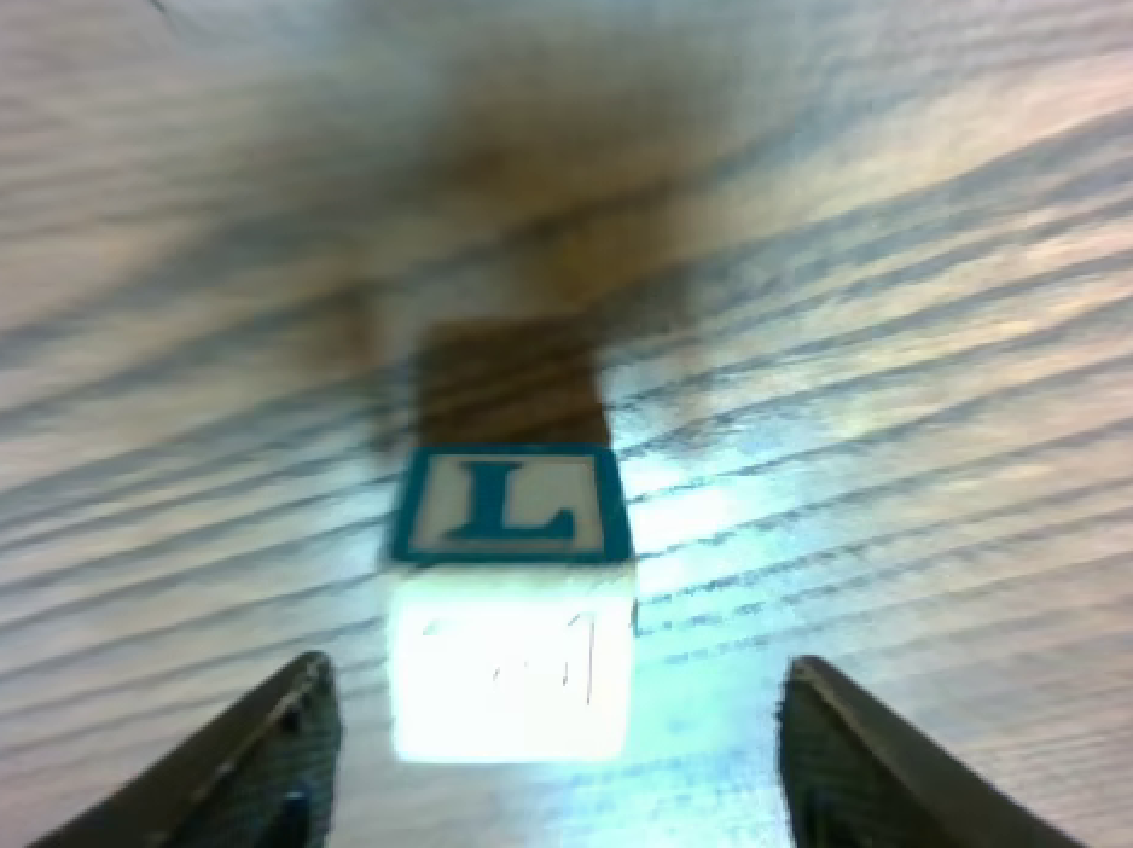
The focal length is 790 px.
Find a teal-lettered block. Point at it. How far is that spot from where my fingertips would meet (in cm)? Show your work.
Where the fingertips would meet: at (554, 697), depth ≈ 9.5 cm
Teal-lettered block: at (506, 501), depth ≈ 10.1 cm
Ahead = object depth - fingertip depth = 10.1 - 9.5 = 0.6 cm
Right of the fingertips ≈ -0.6 cm
Down from the fingertips ≈ -2.3 cm
Total distance = √(ahead² + right² + down²) = √(0.6² + (-0.6)² + (-2.3)²) = 2.5 cm
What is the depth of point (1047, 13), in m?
0.093
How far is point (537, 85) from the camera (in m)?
0.094
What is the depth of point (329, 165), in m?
0.097
